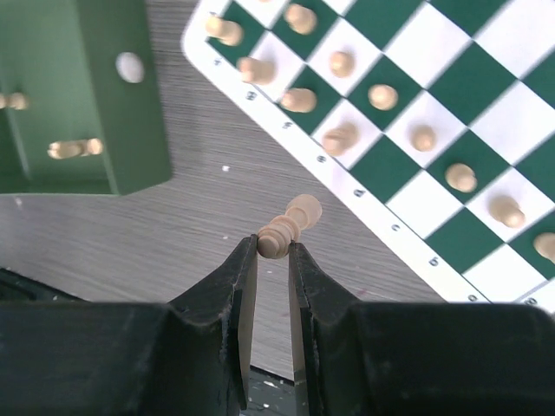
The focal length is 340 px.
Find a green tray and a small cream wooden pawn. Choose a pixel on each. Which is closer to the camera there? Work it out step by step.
Green tray: pixel (62, 47), depth ~ 30.7 cm
Small cream wooden pawn: pixel (504, 208), depth ~ 20.8 cm
Depths: 20.8 < 30.7
Closer to the camera: small cream wooden pawn
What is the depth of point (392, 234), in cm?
25.1
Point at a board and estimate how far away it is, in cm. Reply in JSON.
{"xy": [469, 65], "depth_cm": 20.6}
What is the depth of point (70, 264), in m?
0.385
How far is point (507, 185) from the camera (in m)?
0.217
